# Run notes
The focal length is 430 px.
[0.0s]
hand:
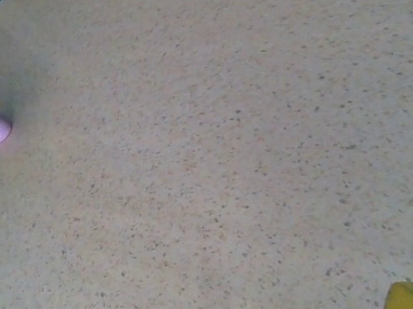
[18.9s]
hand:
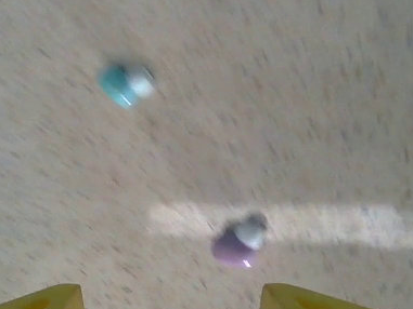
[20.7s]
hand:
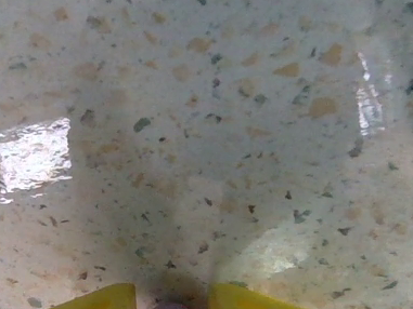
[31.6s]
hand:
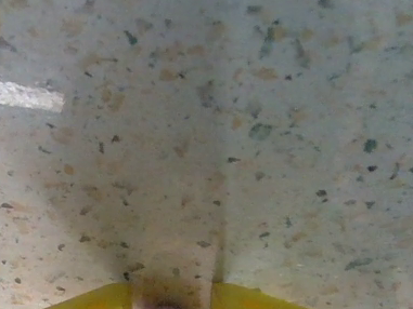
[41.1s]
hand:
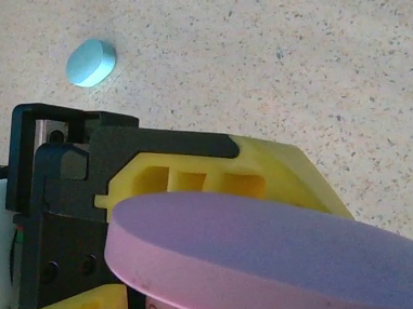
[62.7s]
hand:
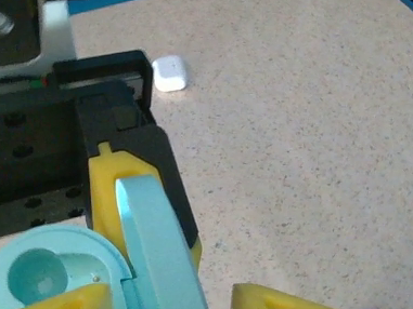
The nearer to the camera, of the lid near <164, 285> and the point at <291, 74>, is the lid near <164, 285>.
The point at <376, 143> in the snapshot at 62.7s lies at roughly 51.6 centimetres from the camera.
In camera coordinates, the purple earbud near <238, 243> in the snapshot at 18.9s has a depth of 20.5 centimetres.
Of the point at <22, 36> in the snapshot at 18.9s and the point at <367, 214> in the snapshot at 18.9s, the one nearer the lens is the point at <367, 214> in the snapshot at 18.9s.
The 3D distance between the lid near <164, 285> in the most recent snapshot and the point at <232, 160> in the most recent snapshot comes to 42.5 centimetres.
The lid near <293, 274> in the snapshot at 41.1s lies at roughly 5.8 centimetres from the camera.
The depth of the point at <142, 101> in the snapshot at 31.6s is 6.6 centimetres.
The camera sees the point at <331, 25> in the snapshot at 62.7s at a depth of 65.0 centimetres.
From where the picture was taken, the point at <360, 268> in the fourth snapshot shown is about 8.7 centimetres away.
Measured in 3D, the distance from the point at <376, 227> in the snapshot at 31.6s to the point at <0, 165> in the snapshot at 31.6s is 6.9 centimetres.
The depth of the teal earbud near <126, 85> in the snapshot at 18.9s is 20.1 centimetres.
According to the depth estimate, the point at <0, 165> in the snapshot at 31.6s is 7.3 centimetres from the camera.
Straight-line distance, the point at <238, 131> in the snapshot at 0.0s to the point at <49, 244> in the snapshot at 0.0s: 22.8 centimetres.
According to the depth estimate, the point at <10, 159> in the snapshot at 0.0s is 53.2 centimetres from the camera.
